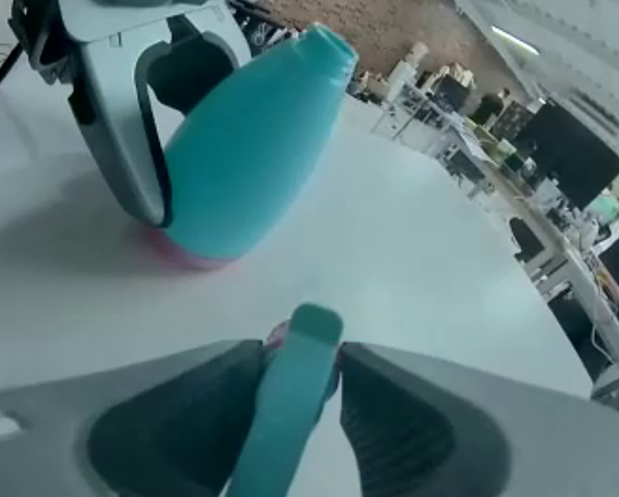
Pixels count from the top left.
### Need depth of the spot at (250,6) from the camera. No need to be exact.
approx. 1.4 m

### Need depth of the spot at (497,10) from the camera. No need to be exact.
approx. 3.3 m

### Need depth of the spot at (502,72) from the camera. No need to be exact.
approx. 5.4 m

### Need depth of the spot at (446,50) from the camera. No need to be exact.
approx. 4.5 m

